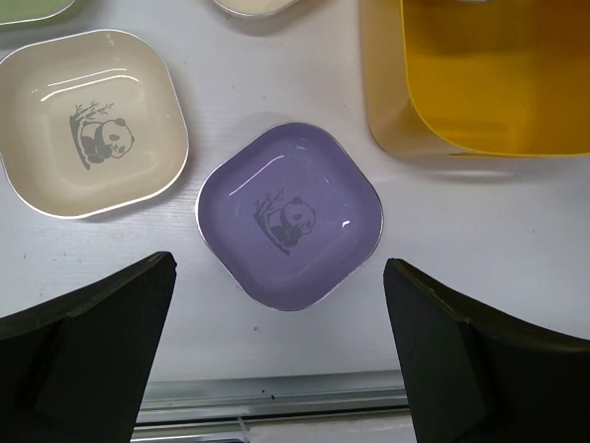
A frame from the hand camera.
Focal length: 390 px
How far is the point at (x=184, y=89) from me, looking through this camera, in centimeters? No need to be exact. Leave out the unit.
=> 35
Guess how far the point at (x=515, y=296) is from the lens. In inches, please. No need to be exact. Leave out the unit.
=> 16
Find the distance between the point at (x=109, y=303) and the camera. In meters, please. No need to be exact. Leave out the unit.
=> 0.10
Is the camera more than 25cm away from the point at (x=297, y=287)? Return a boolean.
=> True
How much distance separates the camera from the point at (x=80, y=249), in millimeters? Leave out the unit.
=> 337
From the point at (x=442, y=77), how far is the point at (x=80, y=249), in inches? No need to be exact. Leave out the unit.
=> 15
